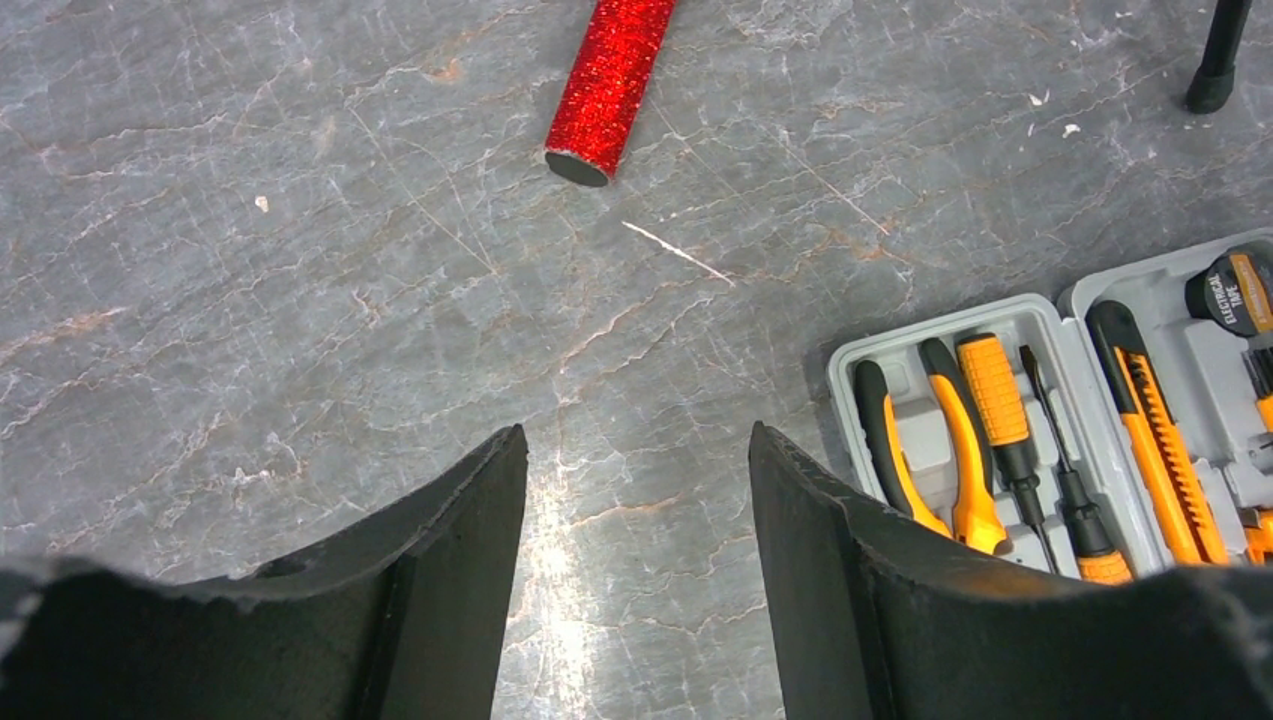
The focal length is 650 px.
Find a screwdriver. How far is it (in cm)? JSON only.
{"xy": [984, 359], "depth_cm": 32.2}
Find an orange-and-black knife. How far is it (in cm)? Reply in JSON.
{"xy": [1182, 510], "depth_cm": 31.5}
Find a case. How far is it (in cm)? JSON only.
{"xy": [1195, 351], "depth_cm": 32.7}
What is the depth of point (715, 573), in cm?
33.2
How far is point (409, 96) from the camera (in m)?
0.36
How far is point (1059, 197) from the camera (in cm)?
35.5
